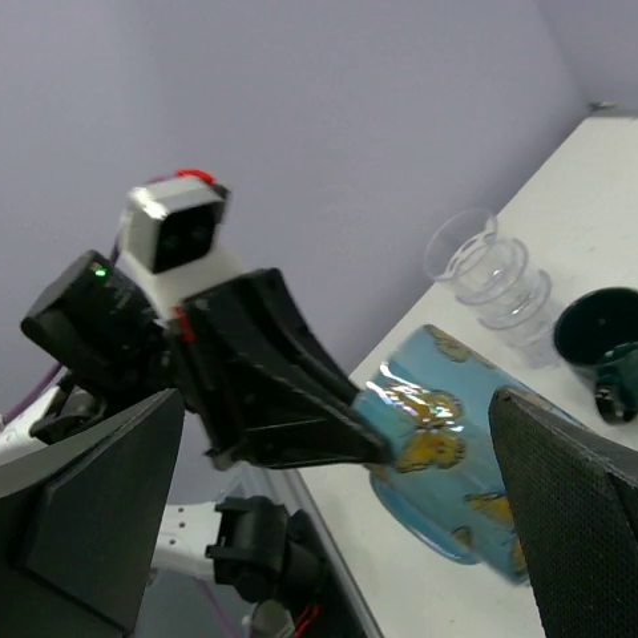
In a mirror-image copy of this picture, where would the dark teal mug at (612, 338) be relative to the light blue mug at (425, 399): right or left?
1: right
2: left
2
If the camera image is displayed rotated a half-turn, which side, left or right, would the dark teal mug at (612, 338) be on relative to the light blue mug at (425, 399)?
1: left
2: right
1
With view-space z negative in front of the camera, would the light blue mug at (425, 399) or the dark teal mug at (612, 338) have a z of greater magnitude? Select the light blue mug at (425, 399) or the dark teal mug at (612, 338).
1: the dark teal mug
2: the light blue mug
1
